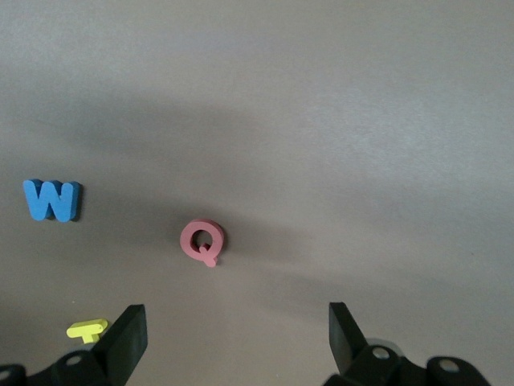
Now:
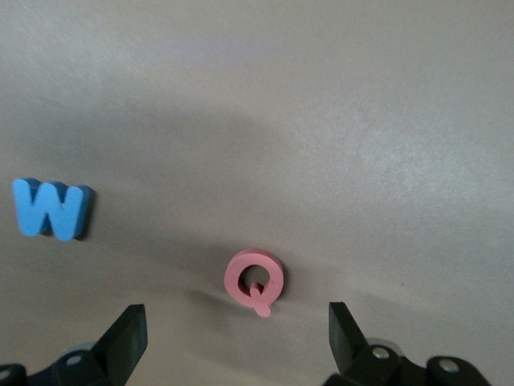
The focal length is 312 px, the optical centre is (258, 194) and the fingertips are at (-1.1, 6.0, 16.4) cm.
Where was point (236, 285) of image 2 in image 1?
[188, 244]
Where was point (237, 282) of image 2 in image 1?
[189, 243]
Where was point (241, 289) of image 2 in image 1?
[192, 248]
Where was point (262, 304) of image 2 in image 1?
[208, 258]
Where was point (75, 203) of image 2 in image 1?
[68, 195]
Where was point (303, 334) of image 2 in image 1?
[243, 278]
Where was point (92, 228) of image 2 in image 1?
[83, 212]
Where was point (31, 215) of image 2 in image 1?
[38, 205]
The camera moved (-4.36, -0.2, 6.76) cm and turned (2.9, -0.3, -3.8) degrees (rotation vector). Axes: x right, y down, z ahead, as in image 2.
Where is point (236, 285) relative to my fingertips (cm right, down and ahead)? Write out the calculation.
Same point in image 1: (188, 244)
Lens distortion: small
Without the rotation = (188, 244) rotated by (-2.9, 0.3, 3.8) degrees = (185, 256)
Shift in x = 185 - 236 = -51 px
Pixels from centre = 185 - 258 = -73 px
Depth = (focal length * move right - pixels from centre * move ahead) / shift = (312 * (-4.36) - (-73) * 6.76) / (-51) = (-1360.32 - (-493.48)) / (-51) = -866.84 / (-51) = 17.0 cm
Right of the camera = (x - centre x) * depth / focal length = (236 - 258) * 17.0 / 312 = -1.2 cm
Down from the camera = (y - centre y) * depth / focal length = (285 - 194) * 17.0 / 312 = 5.0 cm
Offset = (right, down, depth) - fingertips = (-1.2, 5.0, 17.0) - (-1.1, 6.0, 16.4) = (-0.1, -1.0, 0.6) cm
Would the fingertips close on that exact spot? maybe
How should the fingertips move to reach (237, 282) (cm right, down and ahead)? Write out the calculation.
Same point in image 1: (189, 243)
Lens distortion: small
Without the rotation = (189, 243) rotated by (-2.9, 0.3, 3.8) degrees = (186, 255)
Shift in x = 186 - 237 = -51 px
Pixels from centre = 186 - 258 = -72 px
Depth = (focal length * move right - pixels from centre * move ahead) / shift = (312 * (-4.36) - (-72) * 6.76) / (-51) = (-1360.32 - (-486.72)) / (-51) = -873.6 / (-51) = 17.1 cm
Right of the camera = (x - centre x) * depth / focal length = (237 - 258) * 17.1 / 312 = -1.2 cm
Down from the camera = (y - centre y) * depth / focal length = (282 - 194) * 17.1 / 312 = 4.8 cm
Offset = (right, down, depth) - fingertips = (-1.2, 4.8, 17.1) - (-1.1, 6.0, 16.4) = (-0.1, -1.2, 0.7) cm
Would the fingertips close on that exact spot? maybe
